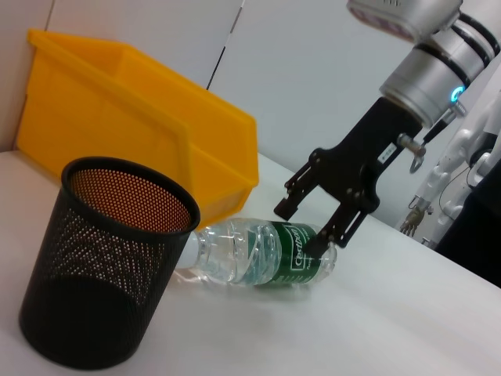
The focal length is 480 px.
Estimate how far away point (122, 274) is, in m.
0.270
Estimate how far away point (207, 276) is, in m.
0.428
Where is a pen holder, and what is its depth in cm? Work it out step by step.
Position in the image: (102, 275)
Endpoints: (41, 246), (166, 285)
Size in the image = sqrt((166 - 41)**2 + (285 - 246)**2) = 131 px
Actual size ~ 7.6 cm
Depth = focal length * actual size / size in the image = 480 * 7.6 / 131 = 27.8 cm
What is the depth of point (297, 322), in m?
0.429
